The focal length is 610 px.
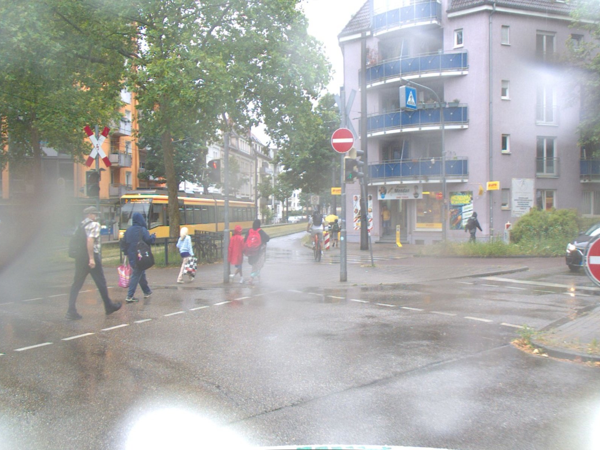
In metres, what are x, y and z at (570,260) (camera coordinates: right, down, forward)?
(3.26, 0.41, 7.24)

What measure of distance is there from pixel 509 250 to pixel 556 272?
594mm

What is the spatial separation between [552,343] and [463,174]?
2614 cm

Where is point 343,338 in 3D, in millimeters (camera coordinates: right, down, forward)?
(555, 1389, 7784)

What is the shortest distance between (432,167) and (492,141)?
11.0 feet

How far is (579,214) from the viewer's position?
7231 mm

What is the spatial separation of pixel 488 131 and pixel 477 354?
86.2ft

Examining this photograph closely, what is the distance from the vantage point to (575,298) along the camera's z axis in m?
7.19

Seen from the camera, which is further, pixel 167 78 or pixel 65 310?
pixel 167 78

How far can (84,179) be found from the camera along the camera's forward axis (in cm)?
4876

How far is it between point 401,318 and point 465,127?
2494cm

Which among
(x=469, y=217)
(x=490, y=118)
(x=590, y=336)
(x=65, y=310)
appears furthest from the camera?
(x=490, y=118)

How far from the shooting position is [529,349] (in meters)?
7.27

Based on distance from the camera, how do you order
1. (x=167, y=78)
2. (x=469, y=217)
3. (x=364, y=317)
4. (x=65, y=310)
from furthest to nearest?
(x=469, y=217) → (x=167, y=78) → (x=65, y=310) → (x=364, y=317)

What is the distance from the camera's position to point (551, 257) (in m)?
7.31

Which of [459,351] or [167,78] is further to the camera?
[167,78]

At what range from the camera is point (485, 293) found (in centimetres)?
760

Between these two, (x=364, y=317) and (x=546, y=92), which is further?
(x=546, y=92)

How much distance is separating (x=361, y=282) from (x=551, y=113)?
23.1 meters

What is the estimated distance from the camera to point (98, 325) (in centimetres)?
931

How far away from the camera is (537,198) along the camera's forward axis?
7.37 meters

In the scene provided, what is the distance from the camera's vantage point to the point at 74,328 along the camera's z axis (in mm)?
9310

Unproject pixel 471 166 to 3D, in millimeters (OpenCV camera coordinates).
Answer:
(9200, -2972, 32195)
